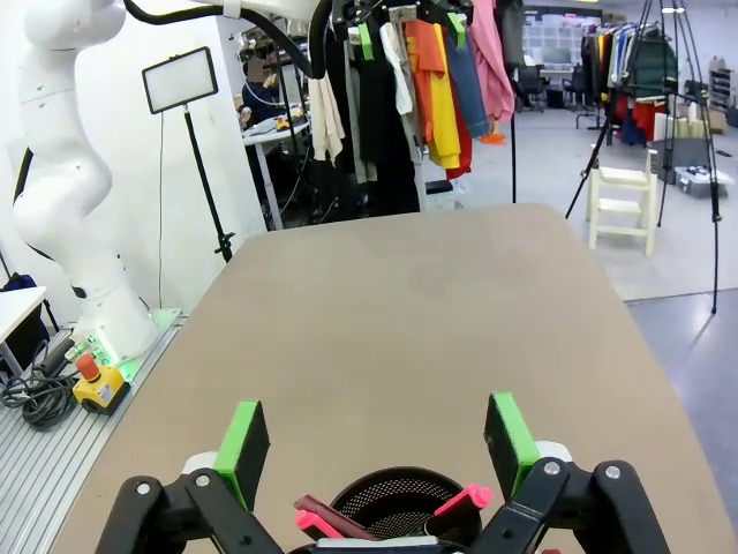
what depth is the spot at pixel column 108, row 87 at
Roughly 120.4 cm.
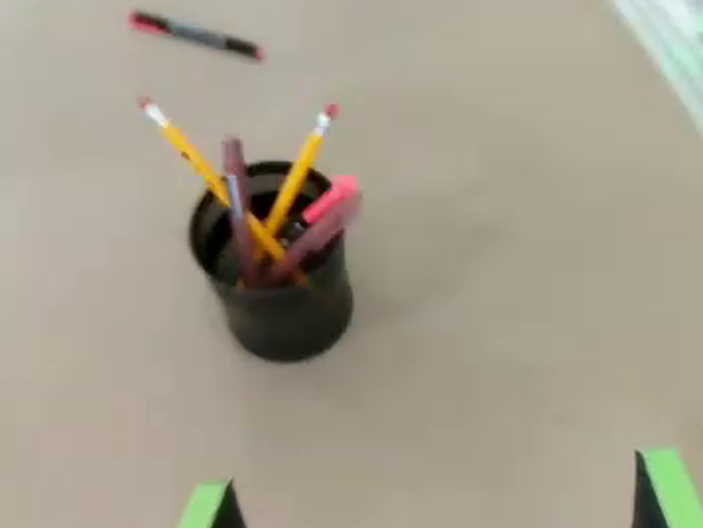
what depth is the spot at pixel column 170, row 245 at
Roughly 48.3 cm.
